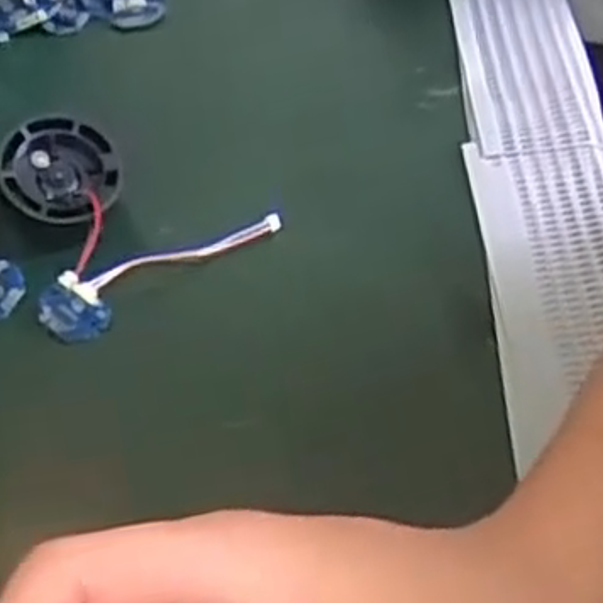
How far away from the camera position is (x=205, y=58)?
0.600m

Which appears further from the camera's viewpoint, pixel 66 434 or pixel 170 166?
pixel 170 166

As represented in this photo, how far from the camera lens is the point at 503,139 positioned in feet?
1.624

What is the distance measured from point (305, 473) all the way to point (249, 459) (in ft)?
0.074

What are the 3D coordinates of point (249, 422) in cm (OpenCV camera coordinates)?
(-2.1, 4.8, 44.6)

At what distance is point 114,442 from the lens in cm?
43.6

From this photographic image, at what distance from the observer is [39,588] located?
8.84 inches

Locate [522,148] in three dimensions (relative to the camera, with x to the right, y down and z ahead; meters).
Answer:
(0.094, -0.066, 0.489)

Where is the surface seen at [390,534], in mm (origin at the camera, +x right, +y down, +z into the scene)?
(20, 54, 261)

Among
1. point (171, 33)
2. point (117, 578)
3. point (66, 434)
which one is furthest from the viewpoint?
point (171, 33)

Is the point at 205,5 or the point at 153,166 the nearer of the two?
the point at 153,166

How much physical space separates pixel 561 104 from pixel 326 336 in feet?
0.502

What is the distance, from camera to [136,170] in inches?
20.21

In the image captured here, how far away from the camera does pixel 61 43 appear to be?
1.991 feet

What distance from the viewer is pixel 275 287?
1.541ft

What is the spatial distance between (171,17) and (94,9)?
0.144ft

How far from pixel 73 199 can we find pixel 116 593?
278 mm

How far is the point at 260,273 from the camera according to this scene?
1.545 ft

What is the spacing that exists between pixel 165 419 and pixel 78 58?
246 millimetres

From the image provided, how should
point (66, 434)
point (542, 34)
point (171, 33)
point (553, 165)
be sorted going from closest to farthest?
point (66, 434) < point (553, 165) < point (542, 34) < point (171, 33)

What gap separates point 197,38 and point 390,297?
8.71 inches

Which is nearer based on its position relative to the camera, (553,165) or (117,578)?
(117,578)

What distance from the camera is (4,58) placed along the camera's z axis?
59.9 centimetres
